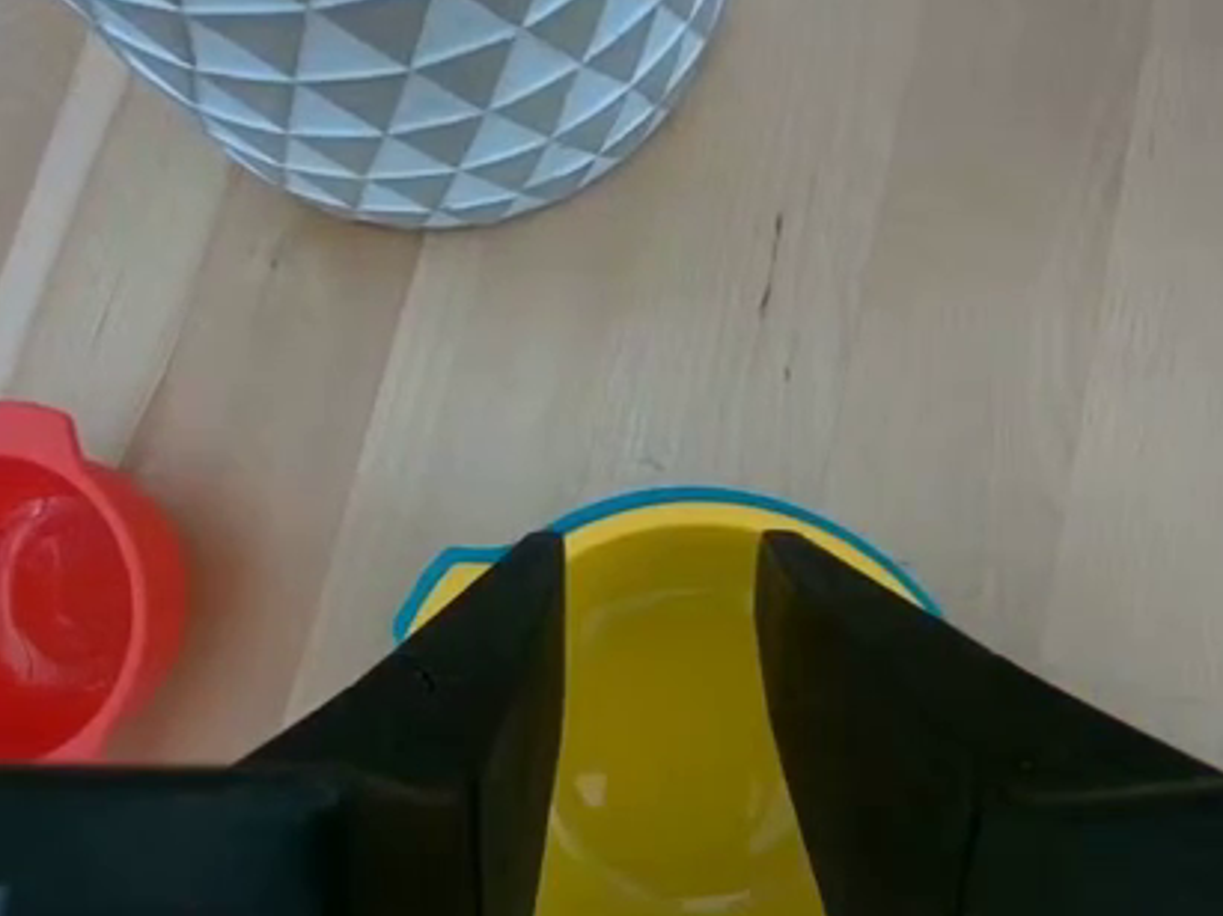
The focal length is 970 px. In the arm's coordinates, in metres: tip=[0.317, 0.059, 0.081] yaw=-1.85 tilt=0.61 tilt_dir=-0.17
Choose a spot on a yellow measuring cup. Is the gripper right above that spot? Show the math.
Yellow measuring cup: pixel (656, 744)
Spot straight below the gripper: (652, 607)
Gap right in the picture ≈ 0.000 m
Gap up in the picture ≈ -0.025 m
Picture right, in the arm's axes = (cos(yaw), sin(yaw)) = (cos(-1.85), sin(-1.85)) = (-0.276, -0.961)
Picture up, in the arm's axes = (-sin(yaw), cos(yaw)) = (0.961, -0.276)
Move = gap right * picture right + gap up * picture up = 0.000 * (-0.276, -0.961) + (-0.025) * (0.961, -0.276) = (-0.024, 0.007) m
Goal = tip + move = (0.317, 0.059) + (-0.024, 0.007) = (0.293, 0.066) m
Length of the move = sqrt((-0.024)^2 + 0.007^2) = 0.025 m
Lined up (within 0.02 m)? 0.025 >= 0.02, so no
